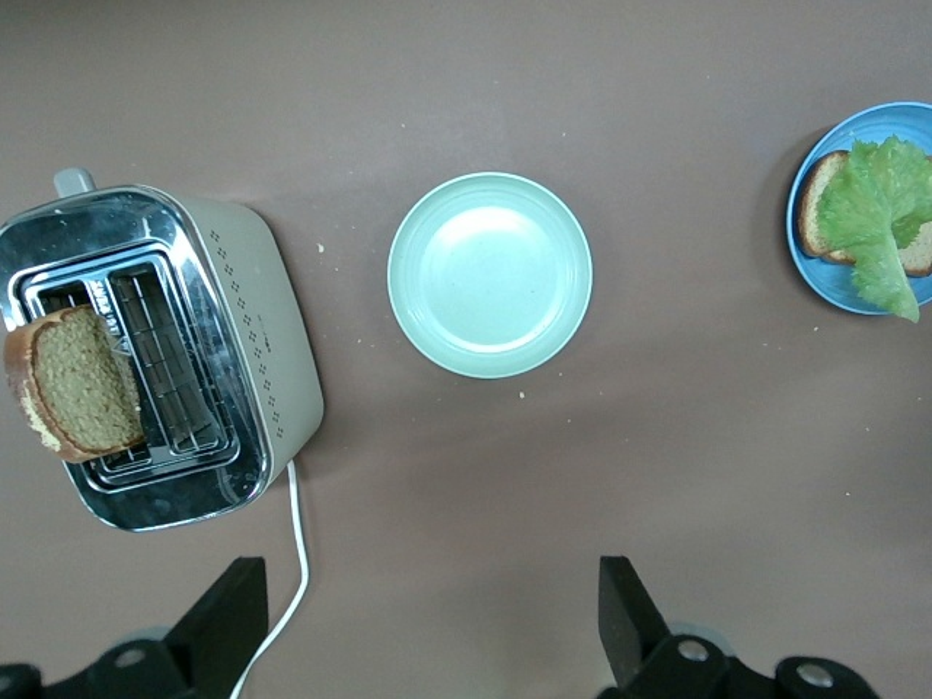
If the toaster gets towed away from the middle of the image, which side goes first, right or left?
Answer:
left
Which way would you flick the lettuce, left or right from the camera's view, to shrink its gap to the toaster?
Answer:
left
